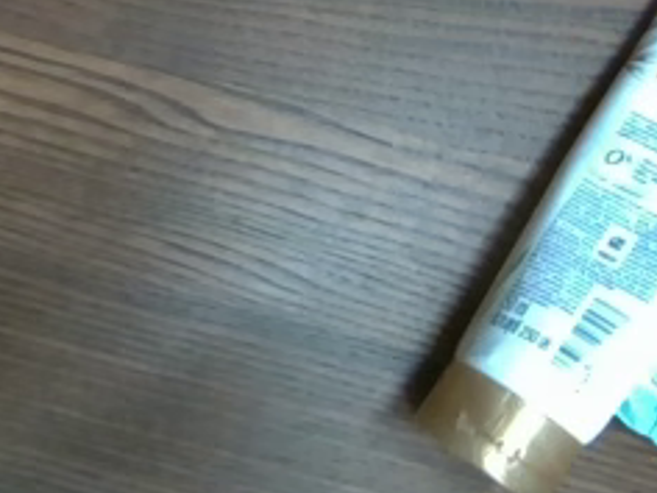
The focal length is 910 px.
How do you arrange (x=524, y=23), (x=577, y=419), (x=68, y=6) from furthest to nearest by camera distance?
(x=524, y=23) → (x=68, y=6) → (x=577, y=419)

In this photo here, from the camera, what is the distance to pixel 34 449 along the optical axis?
0.299 m

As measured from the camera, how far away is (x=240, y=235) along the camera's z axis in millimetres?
311

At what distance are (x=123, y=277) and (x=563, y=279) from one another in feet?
0.470

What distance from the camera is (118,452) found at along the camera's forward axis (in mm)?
303

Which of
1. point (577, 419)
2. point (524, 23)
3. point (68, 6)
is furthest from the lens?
point (524, 23)

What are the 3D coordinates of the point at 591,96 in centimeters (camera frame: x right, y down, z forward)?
(9.1, -5.3, 33.2)

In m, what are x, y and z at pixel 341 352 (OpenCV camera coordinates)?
(0.003, 0.037, 0.316)

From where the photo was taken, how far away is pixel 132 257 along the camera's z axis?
1.000 ft

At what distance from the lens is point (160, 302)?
1.005 feet

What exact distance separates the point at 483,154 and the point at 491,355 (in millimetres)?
75

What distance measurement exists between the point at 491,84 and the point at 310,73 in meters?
0.064

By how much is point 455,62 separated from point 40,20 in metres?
0.144

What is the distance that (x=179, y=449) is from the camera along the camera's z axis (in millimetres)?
307

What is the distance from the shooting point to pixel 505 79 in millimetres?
327

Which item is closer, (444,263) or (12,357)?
(12,357)

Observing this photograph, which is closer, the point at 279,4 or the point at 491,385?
the point at 491,385

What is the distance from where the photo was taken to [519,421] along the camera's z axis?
0.279 metres

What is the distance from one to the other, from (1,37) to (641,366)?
23.3 centimetres

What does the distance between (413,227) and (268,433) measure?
0.286 feet

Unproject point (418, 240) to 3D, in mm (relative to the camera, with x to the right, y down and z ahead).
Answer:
(30, -2, 321)

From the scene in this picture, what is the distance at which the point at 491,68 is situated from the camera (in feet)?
1.070
